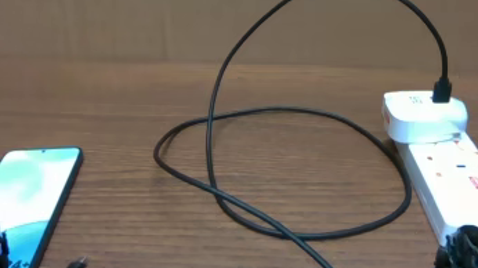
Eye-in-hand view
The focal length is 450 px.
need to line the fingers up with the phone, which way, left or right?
Left
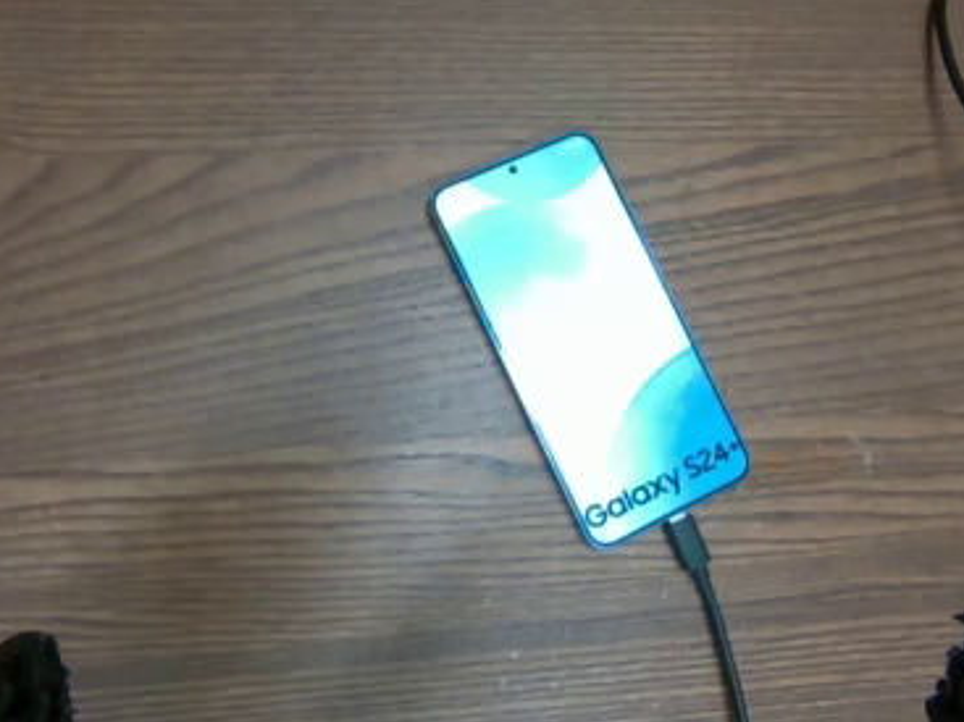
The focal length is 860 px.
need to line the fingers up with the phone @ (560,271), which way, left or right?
Right
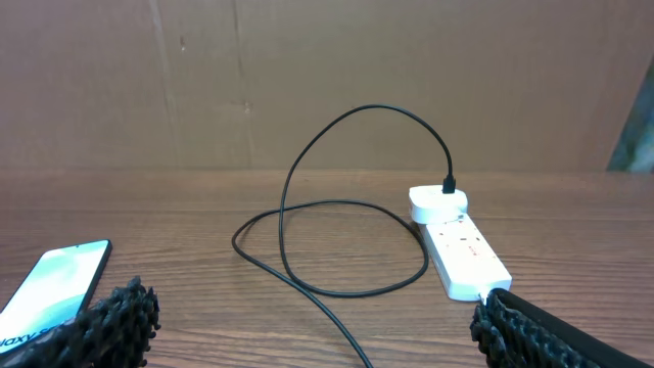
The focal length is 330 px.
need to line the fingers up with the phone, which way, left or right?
Left
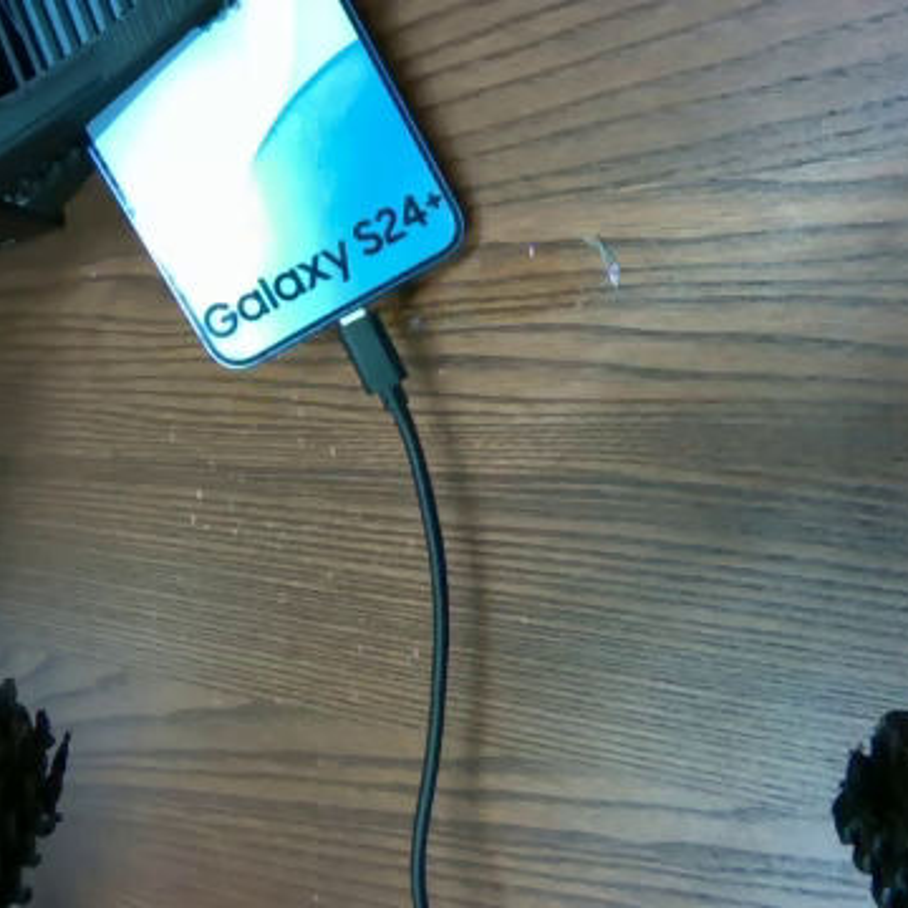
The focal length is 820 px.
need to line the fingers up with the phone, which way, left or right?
Left
